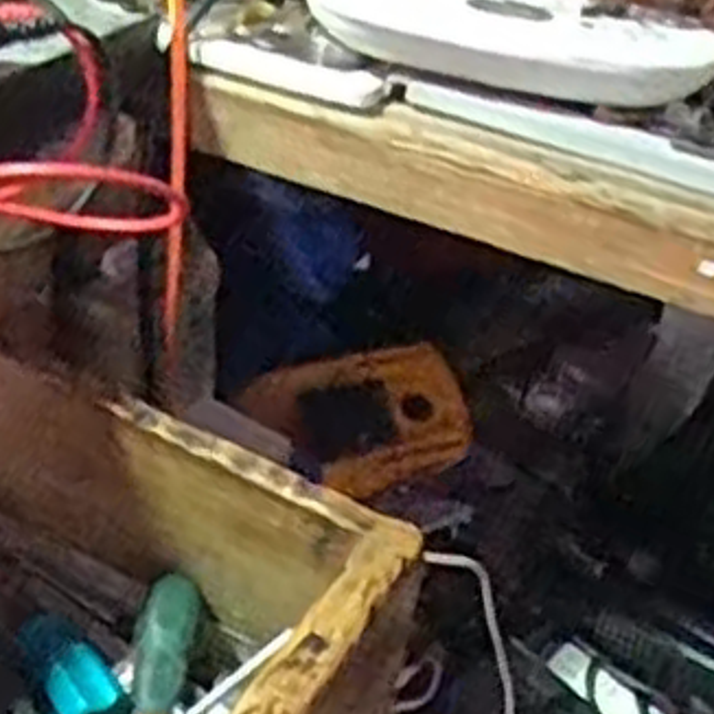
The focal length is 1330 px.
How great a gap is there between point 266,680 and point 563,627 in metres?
0.403

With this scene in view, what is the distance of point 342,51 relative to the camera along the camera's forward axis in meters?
0.515

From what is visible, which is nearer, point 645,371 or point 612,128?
point 612,128

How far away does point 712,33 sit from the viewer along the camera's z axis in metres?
0.504

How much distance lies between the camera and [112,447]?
505 mm

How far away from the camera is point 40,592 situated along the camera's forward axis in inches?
20.61

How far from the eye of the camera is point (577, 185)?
1.578 ft

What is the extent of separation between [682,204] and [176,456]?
0.662 feet

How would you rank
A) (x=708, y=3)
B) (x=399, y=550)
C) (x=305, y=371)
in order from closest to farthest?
(x=399, y=550)
(x=708, y=3)
(x=305, y=371)

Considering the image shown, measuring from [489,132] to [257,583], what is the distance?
0.189 metres

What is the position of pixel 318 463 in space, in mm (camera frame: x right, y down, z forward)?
(-25, 66, 842)

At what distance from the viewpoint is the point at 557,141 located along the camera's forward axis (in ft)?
1.608

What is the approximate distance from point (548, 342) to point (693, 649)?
233 mm

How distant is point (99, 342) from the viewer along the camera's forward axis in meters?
0.588

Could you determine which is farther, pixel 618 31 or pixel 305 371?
pixel 305 371

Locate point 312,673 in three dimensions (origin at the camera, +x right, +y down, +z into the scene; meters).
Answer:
(-0.014, 0.096, 0.412)

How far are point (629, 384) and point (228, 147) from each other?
0.431m

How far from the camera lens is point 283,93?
513 mm

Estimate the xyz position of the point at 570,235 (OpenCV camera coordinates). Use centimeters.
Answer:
(7.6, -4.4, 48.1)

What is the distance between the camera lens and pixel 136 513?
52.0 cm

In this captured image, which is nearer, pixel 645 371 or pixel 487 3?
pixel 487 3

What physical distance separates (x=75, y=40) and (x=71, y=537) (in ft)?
0.678

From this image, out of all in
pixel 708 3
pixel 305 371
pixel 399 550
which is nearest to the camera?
pixel 399 550
